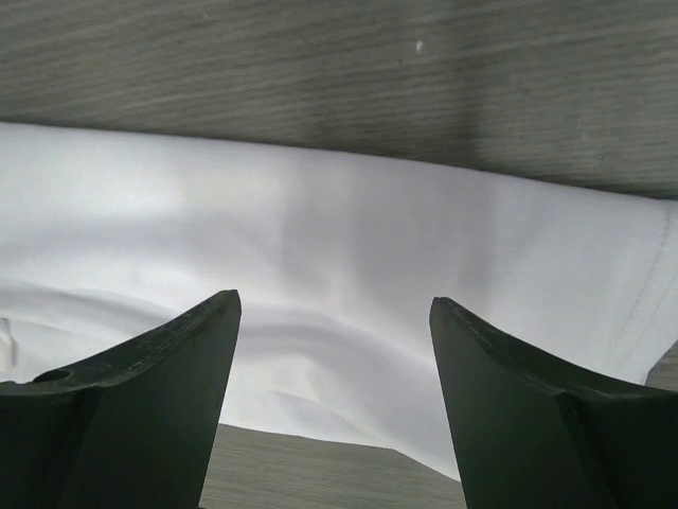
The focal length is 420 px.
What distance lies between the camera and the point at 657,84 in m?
0.144

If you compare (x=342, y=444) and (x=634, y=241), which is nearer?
(x=634, y=241)

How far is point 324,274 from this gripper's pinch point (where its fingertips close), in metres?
0.057

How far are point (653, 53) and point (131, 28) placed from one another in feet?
0.690

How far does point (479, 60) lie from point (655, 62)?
0.191 ft

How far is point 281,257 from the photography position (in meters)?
0.208

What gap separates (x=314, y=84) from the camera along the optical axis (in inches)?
6.88

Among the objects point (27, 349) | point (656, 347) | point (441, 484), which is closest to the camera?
point (656, 347)

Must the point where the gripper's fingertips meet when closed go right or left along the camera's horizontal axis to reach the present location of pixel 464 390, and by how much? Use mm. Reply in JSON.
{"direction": "right", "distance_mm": 35}

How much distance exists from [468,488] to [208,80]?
0.606 ft

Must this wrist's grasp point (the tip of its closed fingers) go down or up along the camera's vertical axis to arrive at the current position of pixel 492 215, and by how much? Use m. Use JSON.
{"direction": "up", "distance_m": 0.034}

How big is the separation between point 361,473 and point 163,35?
25.6 cm

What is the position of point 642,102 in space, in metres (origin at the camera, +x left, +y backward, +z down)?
(-0.108, -0.147, -0.054)

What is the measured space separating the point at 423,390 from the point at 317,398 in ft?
0.200

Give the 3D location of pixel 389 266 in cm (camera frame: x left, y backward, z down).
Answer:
(-2.3, -19.6, 0.6)

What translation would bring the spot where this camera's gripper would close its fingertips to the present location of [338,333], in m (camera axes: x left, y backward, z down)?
(-0.002, -0.067, 0.023)

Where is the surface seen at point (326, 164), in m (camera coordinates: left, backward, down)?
(0.006, -0.186, -0.040)

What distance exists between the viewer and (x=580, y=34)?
14.5 centimetres

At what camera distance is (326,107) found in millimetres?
177

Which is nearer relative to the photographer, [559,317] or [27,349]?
[559,317]

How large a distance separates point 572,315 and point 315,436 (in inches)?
6.20

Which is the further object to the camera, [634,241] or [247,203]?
[247,203]

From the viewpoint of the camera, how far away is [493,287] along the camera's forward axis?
186 mm

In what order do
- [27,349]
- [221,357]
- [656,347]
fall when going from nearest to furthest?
[221,357] → [656,347] → [27,349]

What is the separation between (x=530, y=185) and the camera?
0.546 ft

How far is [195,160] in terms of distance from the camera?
0.200 metres

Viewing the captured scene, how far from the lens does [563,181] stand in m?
0.163
